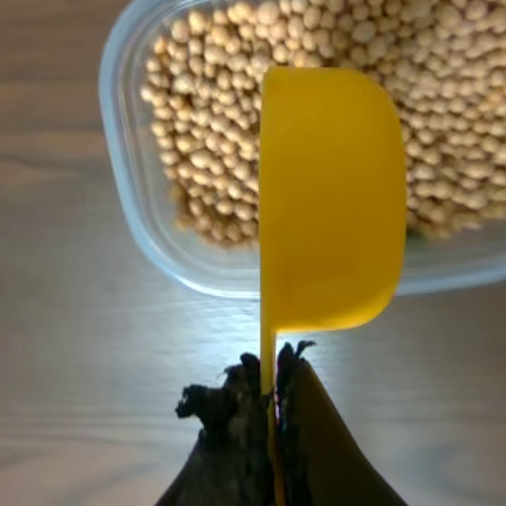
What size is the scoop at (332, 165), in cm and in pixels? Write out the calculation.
Physical size ≈ 5.6 cm
Endpoints: (332, 69), (332, 328)
Apparent size = 328 - 69 = 259 px
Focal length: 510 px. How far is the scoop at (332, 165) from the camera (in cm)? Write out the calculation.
Depth = focal length * physical size / apparent size = 510 * 5.6 / 259 = 11.0 cm
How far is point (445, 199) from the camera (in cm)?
19.4
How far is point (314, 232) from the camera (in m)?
0.099
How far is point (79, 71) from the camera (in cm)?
24.4
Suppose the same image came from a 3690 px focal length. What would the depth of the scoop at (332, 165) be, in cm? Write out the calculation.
Depth = focal length * physical size / apparent size = 3690 * 5.6 / 259 = 79.8 cm
